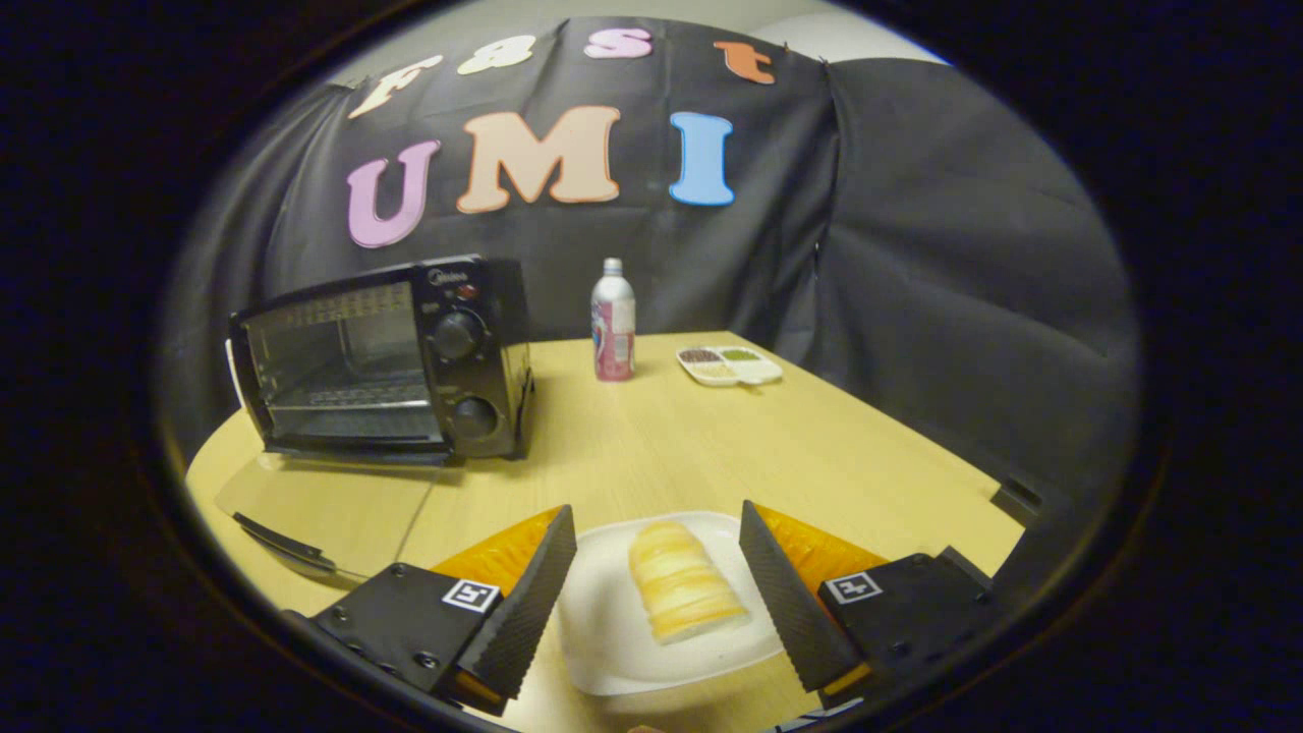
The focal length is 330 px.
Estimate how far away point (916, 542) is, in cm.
17.5
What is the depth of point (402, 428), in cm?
25.5
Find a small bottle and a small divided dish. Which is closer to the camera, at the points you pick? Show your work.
Small bottle: at (613, 291), depth ≈ 45.6 cm
Small divided dish: at (721, 364), depth ≈ 53.3 cm
Depths: 45.6 < 53.3
Answer: small bottle
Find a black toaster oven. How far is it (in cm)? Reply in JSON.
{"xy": [382, 375], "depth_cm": 36.5}
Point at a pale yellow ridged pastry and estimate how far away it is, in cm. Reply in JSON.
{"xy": [689, 599], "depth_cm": 13.1}
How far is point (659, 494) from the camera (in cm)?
25.9
